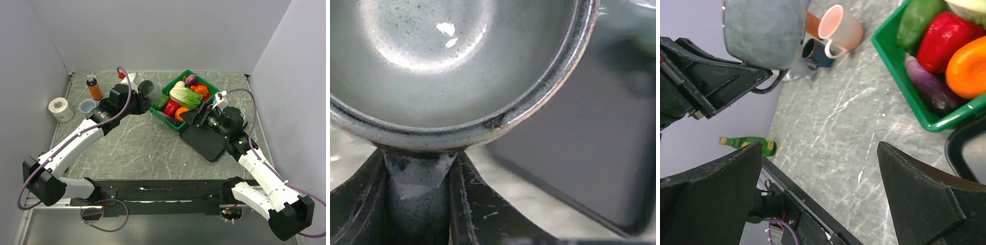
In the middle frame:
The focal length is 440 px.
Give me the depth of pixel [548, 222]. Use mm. 476 millimeters
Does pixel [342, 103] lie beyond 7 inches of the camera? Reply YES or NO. NO
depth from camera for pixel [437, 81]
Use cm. 11.7 centimeters
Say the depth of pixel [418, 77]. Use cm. 11.7 centimeters
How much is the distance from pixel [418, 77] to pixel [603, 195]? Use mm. 436 millimeters
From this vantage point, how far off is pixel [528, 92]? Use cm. 10.5 centimeters
